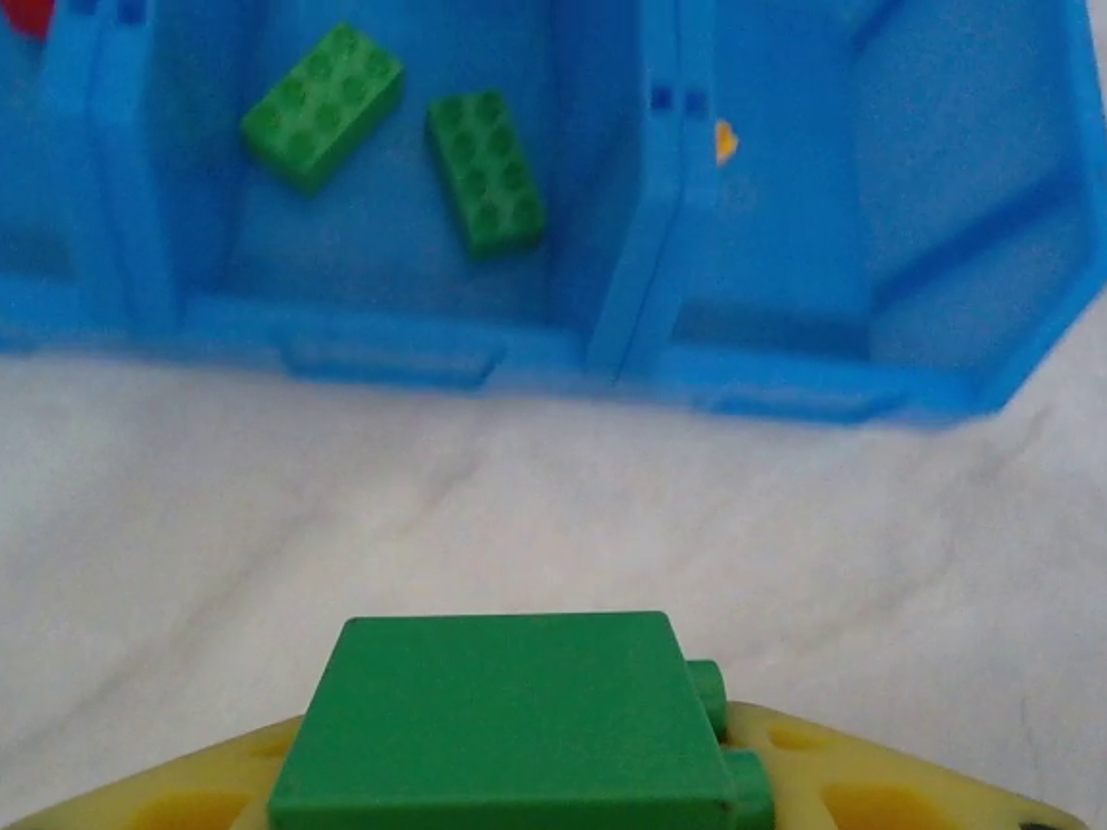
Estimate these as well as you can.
Knock the green brick @ column 316, row 116 into the green lego @ column 514, row 769: which way does the green lego @ column 514, row 769 go on camera, right or left?
right
First claim: the green brick @ column 316, row 116 is nearer the camera than the green lego @ column 514, row 769. Second claim: the green lego @ column 514, row 769 is nearer the camera than the green brick @ column 316, row 116. Which is false, the first claim or the second claim?
the first claim
For an arm entering from the right edge of the camera's view, which of the green brick @ column 316, row 116 or the green lego @ column 514, row 769 is first in line?
the green lego
If a depth image from this camera shows near things brighter, would the green brick @ column 316, row 116 appear brighter than the green lego @ column 514, row 769?
no
